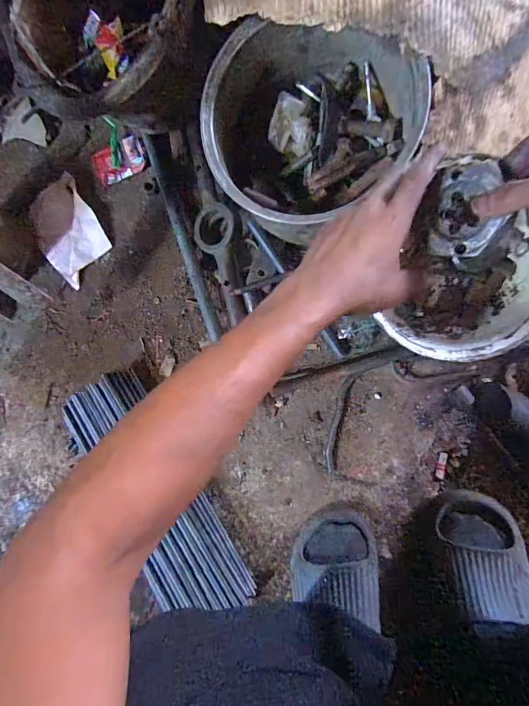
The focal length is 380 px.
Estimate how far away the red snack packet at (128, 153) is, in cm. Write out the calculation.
Opposite edges: (94, 174), (144, 149)
True size ~ 8.9 cm
Size in the image = sqrt((144 - 94)**2 + (174 - 149)**2) = 56 px
Depth = focal length * true size / size in the image = 380 * 8.9 / 56 = 60.4 cm
